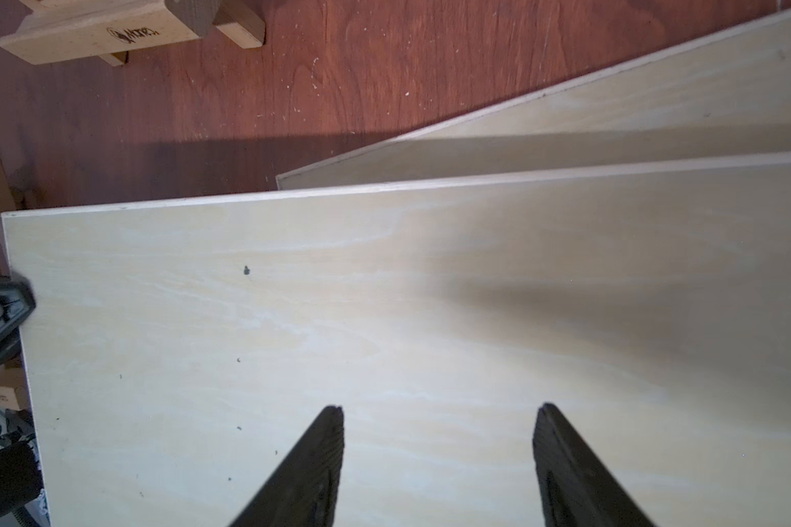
How far left/right must the TCP travel to sit in line with the small wooden easel at (x=156, y=4) (inches)? -> From here, 5.3 in to the left.
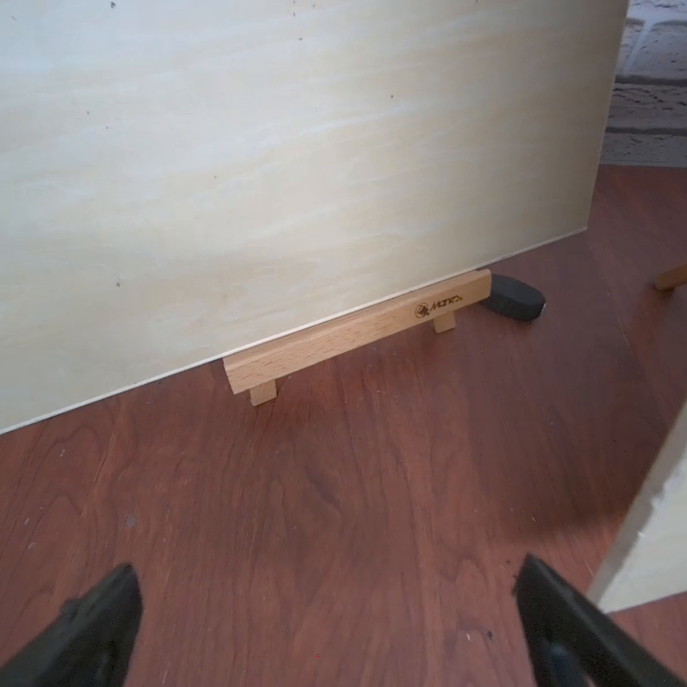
How far left/right must the TCP travel to sit in line with the small wooden easel at (x=261, y=363) (inches)? -> From here, 1.7 in to the left.
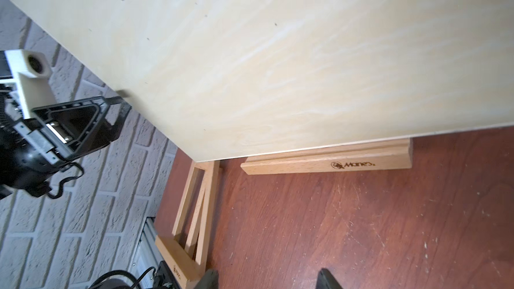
How far left/right must the TCP travel to sit in line with the small wooden easel at (x=188, y=269) (inches)? -> From here, 5.7 in to the left.
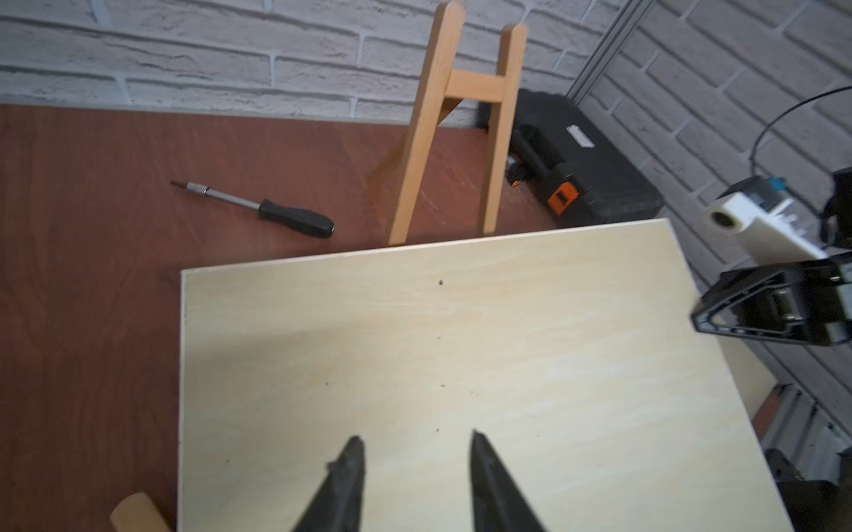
How far left/right must the TCP travel to sit in line with the black-handled screwdriver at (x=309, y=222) (inches)? -> From here, 5.3 in to the left.
